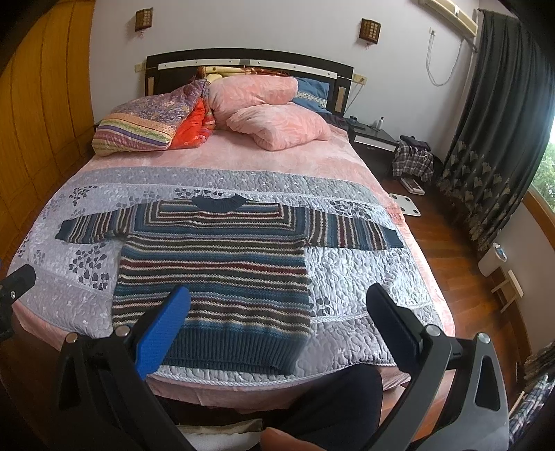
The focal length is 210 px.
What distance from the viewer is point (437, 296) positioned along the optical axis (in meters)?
0.555

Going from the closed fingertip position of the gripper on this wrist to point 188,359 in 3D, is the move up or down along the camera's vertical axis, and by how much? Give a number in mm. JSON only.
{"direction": "down", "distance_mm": 230}

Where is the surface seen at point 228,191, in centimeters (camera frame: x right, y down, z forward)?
(-18.4, -13.3, 76.6)

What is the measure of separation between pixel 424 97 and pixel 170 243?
8.507 feet

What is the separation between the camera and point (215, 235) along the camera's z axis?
0.597m

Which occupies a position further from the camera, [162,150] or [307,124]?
[307,124]

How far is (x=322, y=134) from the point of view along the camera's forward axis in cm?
121.2

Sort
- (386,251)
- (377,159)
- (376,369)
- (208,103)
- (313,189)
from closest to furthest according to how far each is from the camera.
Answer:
(376,369) < (386,251) < (313,189) < (208,103) < (377,159)

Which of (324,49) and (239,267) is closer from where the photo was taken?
(239,267)

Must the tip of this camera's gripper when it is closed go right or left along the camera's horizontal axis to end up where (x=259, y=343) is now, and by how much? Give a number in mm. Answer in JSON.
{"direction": "left", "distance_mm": 42}

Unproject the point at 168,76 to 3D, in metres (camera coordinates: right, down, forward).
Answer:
(-1.007, -1.377, 1.384)

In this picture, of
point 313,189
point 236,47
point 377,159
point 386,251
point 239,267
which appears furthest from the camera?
point 377,159

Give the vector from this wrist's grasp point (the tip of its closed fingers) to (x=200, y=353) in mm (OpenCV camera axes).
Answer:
(-160, 218, 230)

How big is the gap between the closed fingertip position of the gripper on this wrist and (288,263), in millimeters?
433

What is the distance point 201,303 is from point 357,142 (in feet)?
5.724

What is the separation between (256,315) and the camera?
449 mm

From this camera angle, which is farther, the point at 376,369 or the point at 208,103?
the point at 208,103

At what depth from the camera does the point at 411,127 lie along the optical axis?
1843mm

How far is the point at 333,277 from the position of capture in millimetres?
556

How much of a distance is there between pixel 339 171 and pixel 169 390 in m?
1.114

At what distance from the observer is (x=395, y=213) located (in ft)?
2.845

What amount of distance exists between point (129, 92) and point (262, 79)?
5.127 feet

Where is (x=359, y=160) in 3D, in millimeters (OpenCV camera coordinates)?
(492, -411, 1196)

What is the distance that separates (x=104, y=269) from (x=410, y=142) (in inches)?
98.58

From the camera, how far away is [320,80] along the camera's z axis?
153.6 cm

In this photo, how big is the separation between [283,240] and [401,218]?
0.599 m

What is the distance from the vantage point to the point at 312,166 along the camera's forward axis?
1003 mm
